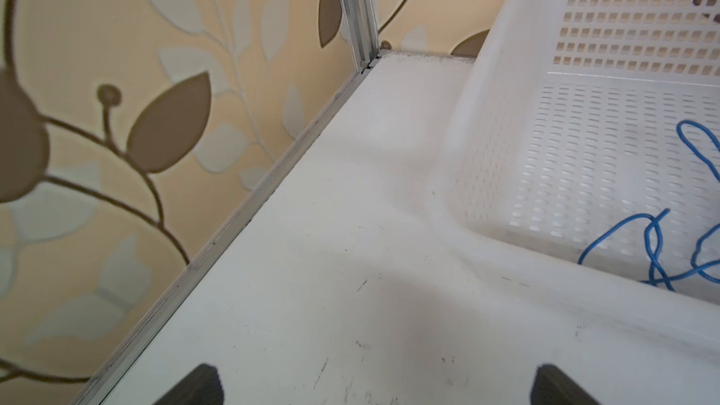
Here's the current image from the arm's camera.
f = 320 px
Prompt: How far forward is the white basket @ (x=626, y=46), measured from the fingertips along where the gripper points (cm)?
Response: 30.7cm

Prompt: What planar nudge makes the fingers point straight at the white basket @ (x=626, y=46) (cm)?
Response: 27.0cm right; 7.6cm up

